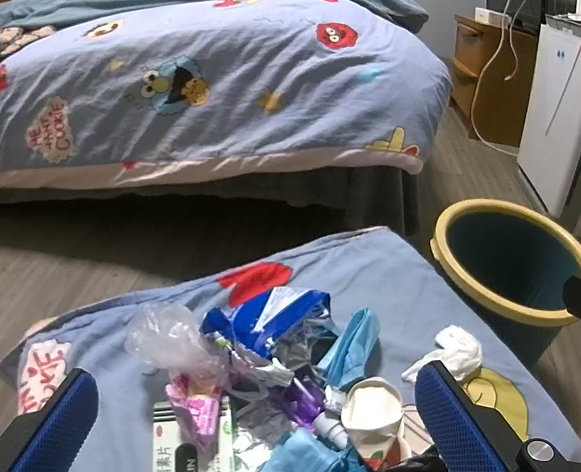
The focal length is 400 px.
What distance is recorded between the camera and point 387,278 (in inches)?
19.11

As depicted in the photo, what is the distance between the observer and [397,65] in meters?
0.576

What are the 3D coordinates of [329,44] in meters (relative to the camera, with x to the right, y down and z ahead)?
(0.071, -0.331, 0.629)

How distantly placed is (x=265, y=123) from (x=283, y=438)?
0.517 metres

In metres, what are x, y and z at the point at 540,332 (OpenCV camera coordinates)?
(0.326, 0.118, 0.427)

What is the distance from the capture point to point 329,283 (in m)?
0.480

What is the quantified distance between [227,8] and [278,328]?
705 mm

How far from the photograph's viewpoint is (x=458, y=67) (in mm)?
1558

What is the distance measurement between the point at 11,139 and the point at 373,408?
998 mm

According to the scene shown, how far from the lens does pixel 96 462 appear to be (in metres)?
0.281

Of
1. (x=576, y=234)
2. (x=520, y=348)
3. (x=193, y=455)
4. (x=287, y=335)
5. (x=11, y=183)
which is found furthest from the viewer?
(x=576, y=234)

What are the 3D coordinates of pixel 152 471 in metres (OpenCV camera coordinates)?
(-0.110, 0.192, 0.268)

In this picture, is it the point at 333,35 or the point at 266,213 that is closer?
the point at 333,35

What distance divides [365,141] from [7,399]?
776mm

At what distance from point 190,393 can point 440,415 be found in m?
0.267

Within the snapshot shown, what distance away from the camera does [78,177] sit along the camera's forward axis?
0.803 m

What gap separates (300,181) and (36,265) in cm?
69.5

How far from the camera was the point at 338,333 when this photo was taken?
0.396 meters

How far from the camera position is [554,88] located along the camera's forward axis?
92.7 centimetres

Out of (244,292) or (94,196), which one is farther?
(94,196)

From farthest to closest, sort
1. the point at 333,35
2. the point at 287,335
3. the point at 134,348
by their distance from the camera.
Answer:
the point at 333,35
the point at 287,335
the point at 134,348

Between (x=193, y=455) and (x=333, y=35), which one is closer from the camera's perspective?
(x=193, y=455)

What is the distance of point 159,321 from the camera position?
0.312m
